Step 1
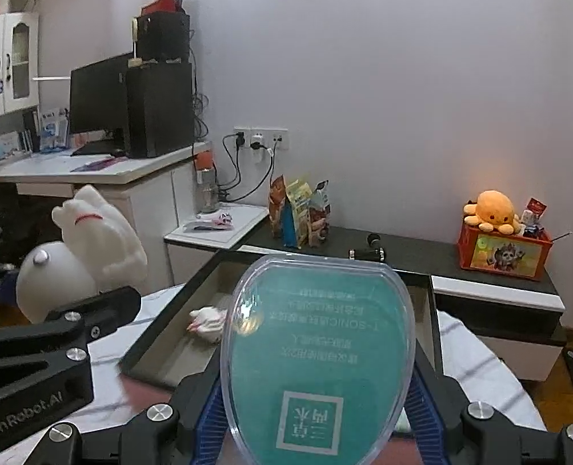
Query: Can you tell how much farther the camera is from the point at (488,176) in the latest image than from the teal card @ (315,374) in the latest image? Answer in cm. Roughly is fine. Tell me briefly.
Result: Roughly 108 cm.
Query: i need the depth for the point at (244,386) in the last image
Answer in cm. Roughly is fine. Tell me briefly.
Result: Its depth is about 8 cm.
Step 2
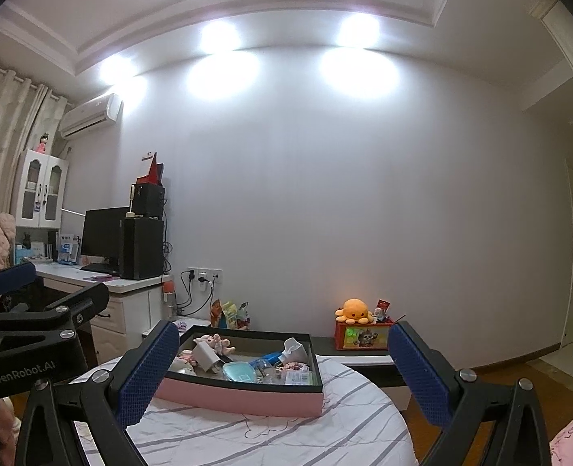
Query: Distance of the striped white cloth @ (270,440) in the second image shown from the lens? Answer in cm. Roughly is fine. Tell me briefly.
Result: I'd say 24 cm.
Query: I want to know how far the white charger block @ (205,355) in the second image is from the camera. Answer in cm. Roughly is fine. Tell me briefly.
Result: 41 cm.
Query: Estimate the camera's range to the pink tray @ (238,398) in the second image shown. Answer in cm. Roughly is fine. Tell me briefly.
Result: It's 30 cm away.
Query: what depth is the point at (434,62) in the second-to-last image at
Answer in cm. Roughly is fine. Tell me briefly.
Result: Maybe 109 cm.
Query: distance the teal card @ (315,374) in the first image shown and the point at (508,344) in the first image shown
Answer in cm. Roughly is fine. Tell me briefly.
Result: Approximately 119 cm.
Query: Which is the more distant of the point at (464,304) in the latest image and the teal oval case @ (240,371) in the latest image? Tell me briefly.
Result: The point at (464,304) in the latest image is further away.
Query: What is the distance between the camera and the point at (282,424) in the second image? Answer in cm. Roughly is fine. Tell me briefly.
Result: Estimated at 28 cm.
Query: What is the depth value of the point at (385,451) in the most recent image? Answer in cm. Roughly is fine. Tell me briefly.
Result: Close to 20 cm.
